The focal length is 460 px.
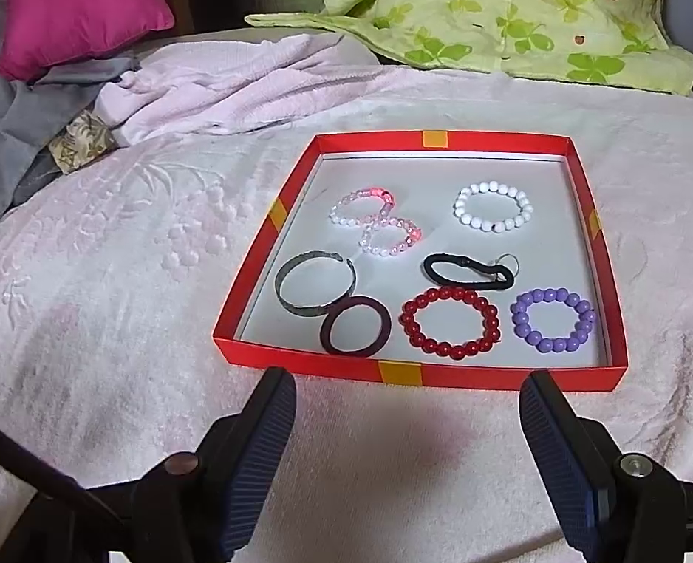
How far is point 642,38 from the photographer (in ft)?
2.06

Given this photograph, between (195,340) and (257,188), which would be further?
(257,188)

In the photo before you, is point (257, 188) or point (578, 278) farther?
point (257, 188)

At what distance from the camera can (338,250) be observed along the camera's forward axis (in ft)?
1.22

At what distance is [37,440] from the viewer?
28.8 centimetres

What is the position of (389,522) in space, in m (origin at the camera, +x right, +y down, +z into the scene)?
(0.020, 0.133, 0.225)

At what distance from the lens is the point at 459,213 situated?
1.221 feet

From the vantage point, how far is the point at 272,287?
0.35m

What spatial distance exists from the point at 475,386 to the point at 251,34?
714 mm

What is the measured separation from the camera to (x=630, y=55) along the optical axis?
55.9 centimetres

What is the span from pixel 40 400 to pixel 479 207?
0.42 metres

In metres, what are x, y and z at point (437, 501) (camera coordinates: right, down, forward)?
(0.047, 0.123, 0.227)

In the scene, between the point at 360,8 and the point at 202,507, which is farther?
the point at 360,8

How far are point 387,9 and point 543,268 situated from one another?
0.70 m

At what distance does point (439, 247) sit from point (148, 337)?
0.809 ft

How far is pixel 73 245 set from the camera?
0.46 metres

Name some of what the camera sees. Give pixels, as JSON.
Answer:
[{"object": "dark band", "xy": [356, 324]}]

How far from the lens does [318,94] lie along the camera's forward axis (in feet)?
1.96
